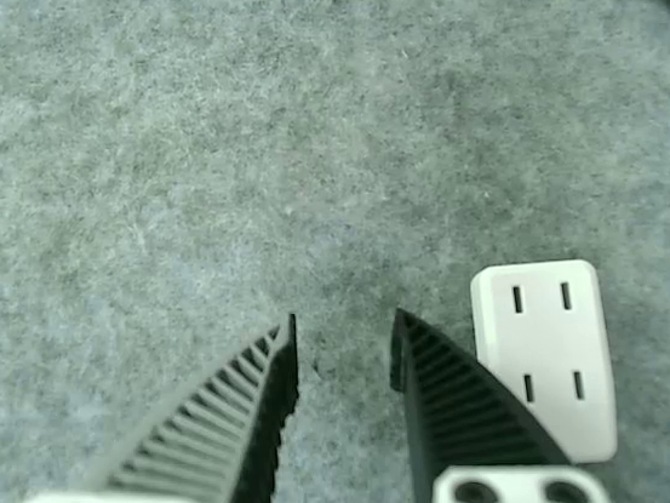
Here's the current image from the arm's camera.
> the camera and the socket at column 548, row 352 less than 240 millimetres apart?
yes
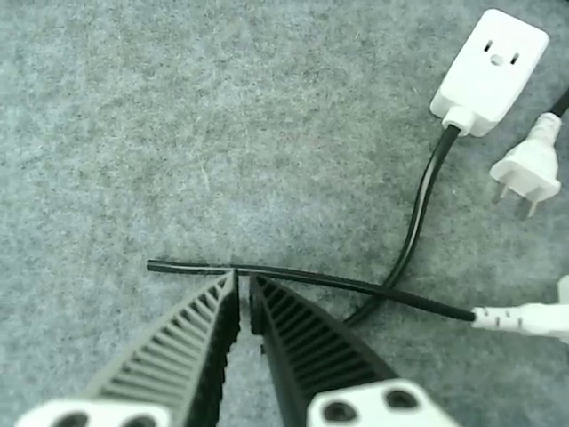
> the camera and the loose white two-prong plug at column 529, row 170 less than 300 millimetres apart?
yes
